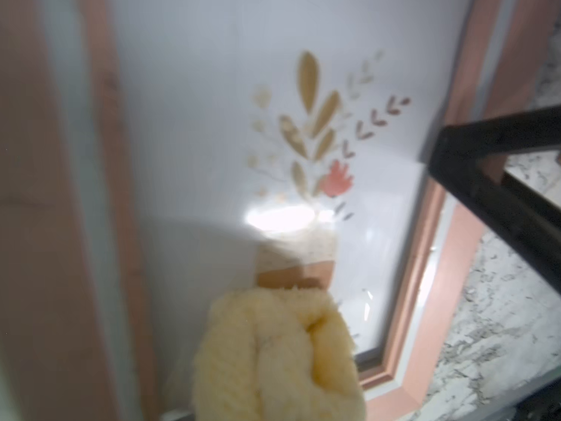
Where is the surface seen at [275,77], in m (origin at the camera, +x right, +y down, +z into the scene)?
(-0.001, -0.030, 0.062)

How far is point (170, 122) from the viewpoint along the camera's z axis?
2.29 inches

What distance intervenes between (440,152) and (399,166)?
14mm

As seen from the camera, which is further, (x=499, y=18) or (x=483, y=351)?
(x=483, y=351)

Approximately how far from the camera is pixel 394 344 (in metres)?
0.114

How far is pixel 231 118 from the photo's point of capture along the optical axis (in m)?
0.062

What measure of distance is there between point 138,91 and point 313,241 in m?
0.061

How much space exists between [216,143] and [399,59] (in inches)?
2.20

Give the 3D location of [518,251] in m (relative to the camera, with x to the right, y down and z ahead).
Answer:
(0.065, 0.010, 0.065)

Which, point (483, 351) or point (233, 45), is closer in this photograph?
point (233, 45)

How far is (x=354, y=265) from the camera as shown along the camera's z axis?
95mm

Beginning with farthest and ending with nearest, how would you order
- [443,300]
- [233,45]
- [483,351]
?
[483,351]
[443,300]
[233,45]

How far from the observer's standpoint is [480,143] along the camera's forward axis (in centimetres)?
7.6

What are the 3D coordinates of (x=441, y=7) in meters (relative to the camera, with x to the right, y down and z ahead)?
(0.045, -0.053, 0.069)

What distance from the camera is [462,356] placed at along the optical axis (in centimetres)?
16.6

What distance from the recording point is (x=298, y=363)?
6.4 centimetres

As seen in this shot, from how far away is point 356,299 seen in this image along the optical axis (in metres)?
0.103

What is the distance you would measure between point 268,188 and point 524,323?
23.7 cm

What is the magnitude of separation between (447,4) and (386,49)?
0.022 meters

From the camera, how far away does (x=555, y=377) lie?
25.9cm

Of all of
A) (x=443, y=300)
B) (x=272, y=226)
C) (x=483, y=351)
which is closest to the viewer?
(x=272, y=226)

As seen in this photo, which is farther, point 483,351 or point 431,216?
point 483,351

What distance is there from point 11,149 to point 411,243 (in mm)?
118
